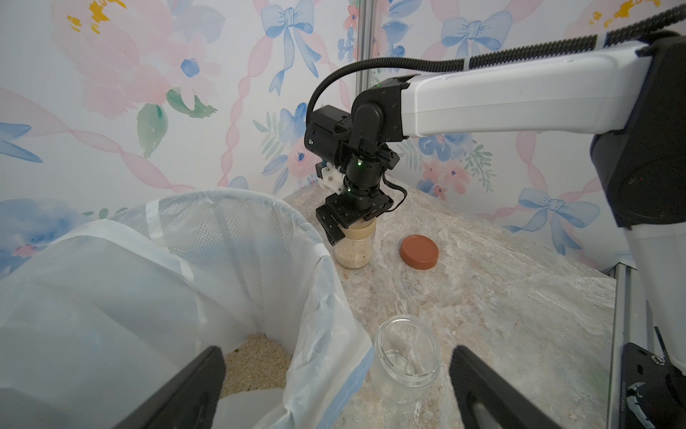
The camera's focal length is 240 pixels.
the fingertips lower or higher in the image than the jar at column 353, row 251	lower
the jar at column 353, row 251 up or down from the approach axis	down
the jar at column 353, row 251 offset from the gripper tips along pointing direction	338 mm
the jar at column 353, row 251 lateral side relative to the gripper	right
